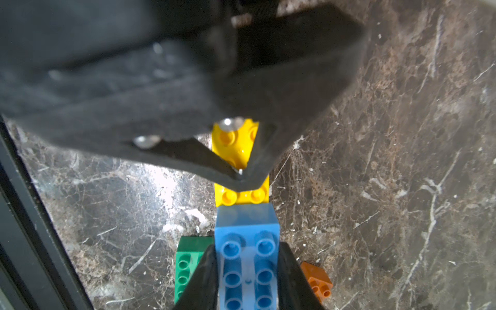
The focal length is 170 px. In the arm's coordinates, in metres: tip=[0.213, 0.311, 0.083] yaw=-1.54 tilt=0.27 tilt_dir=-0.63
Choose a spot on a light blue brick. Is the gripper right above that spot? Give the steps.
Light blue brick: at (247, 233)
Where the gripper would land: (248, 254)
Offset right in the image ≈ -0.002 m
Offset up in the image ≈ 0.015 m
Image right, in the arm's axes = (cos(yaw), sin(yaw)) = (cos(-1.54), sin(-1.54)) = (0.031, -1.000)
Image up, in the arm's axes = (-sin(yaw), cos(yaw)) = (1.000, 0.031)
Move = offset right × image right + offset up × image up = -0.002 × (0.031, -1.000) + 0.015 × (1.000, 0.031) = (0.015, 0.002) m
Goal = tip + move = (0.213, 0.311) + (0.015, 0.002) = (0.228, 0.313) m
Distance to move = √(0.015² + 0.002²) = 0.015 m
Lined up (within 0.02 m)? 0.015 < 0.02, so yes
